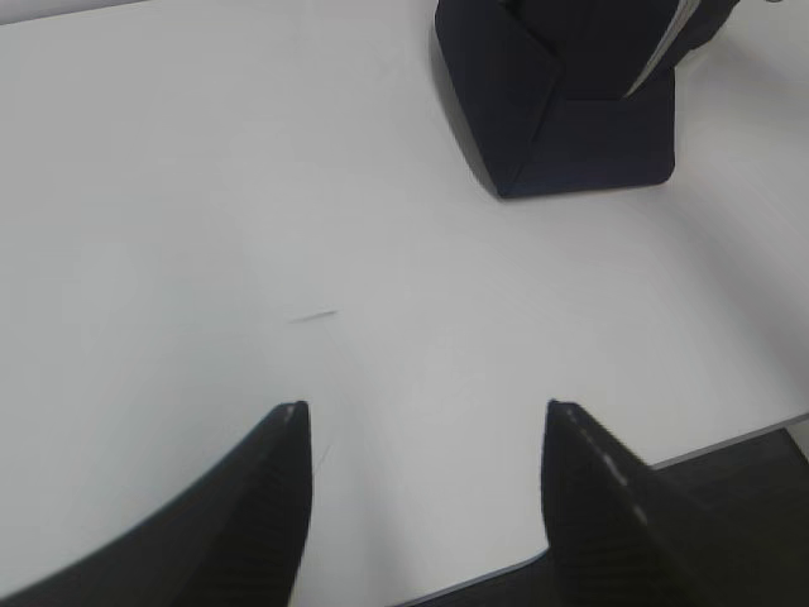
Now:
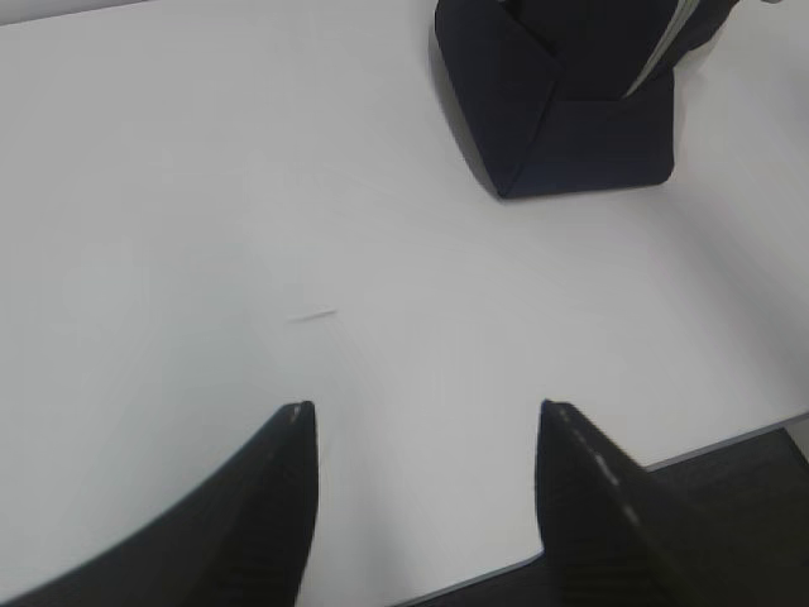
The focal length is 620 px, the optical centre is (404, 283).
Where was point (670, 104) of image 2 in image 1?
[671, 104]
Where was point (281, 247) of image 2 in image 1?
[281, 247]
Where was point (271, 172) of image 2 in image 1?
[271, 172]
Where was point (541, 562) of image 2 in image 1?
[545, 561]
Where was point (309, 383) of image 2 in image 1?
[307, 383]
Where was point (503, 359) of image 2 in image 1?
[504, 360]
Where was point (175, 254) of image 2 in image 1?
[175, 255]
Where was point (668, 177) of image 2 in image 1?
[668, 177]
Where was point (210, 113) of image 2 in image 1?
[210, 113]
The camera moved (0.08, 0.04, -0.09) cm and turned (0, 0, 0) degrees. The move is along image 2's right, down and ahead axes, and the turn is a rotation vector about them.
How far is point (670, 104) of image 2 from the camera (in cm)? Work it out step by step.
In image 1: (671, 104)
Lens distortion: small
Corrected for the turn = (671, 104) rotated by (0, 0, 0) degrees = (671, 104)
Disparity in x = 671 - 670 = 1 px, too small to triangulate
Estimated depth: about 45.8 cm
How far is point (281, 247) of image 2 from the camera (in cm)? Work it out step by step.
In image 1: (281, 247)
Lens distortion: small
Corrected for the turn = (281, 247) rotated by (0, 0, 0) degrees = (281, 247)
Disparity in x = 281 - 281 = 0 px, too small to triangulate
Estimated depth: about 45.0 cm
